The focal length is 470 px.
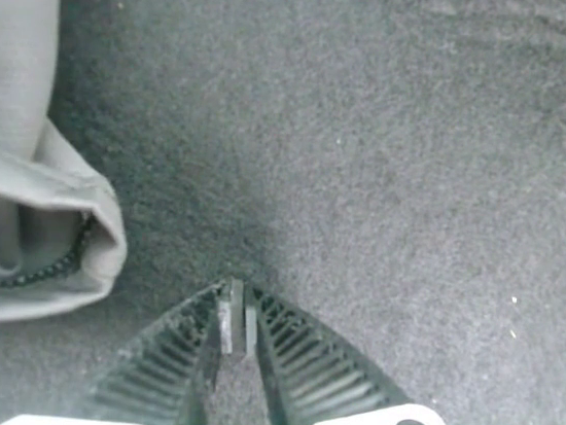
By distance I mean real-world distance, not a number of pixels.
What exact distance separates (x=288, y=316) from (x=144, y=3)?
0.293ft

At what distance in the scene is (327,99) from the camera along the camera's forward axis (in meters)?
0.126

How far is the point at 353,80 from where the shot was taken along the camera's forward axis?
0.126 m

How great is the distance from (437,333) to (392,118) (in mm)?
63

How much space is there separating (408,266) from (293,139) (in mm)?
48

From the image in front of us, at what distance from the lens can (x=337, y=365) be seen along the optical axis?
106 millimetres

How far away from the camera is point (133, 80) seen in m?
0.122

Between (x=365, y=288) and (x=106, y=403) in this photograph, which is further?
(x=365, y=288)

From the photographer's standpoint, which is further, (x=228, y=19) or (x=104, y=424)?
(x=228, y=19)

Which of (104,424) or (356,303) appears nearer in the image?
(104,424)

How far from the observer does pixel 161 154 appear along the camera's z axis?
12.6 cm

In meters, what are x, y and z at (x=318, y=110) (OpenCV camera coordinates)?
(0.010, -0.027, 0.126)

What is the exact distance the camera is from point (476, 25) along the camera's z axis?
124 mm

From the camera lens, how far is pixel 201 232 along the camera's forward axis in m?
0.130

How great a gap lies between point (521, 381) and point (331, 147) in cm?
8.8

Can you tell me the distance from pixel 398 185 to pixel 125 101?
7.8 centimetres

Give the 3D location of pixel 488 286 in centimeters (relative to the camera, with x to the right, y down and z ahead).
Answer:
(6.0, 2.2, 14.2)

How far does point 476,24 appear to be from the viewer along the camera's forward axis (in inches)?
4.89

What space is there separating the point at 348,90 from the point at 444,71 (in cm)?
2.8

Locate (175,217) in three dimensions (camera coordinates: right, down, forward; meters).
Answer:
(-0.030, 0.001, 0.130)

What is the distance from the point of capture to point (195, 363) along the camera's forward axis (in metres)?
0.108
